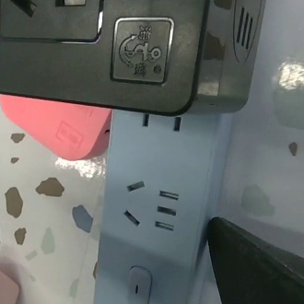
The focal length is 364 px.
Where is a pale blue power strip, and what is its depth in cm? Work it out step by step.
Location: (159, 233)
Edge pixels: (101, 227), (200, 245)
Span in the image = sqrt((200 - 101)^2 + (245 - 227)^2) = 101 px
Physical span ≈ 4.1 cm
Distance = focal length * physical span / span in the image = 364 * 4.1 / 101 = 14.8 cm
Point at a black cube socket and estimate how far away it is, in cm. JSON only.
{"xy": [109, 20], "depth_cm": 7.7}
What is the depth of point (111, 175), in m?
0.143
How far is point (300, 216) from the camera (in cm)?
14.4
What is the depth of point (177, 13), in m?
0.070
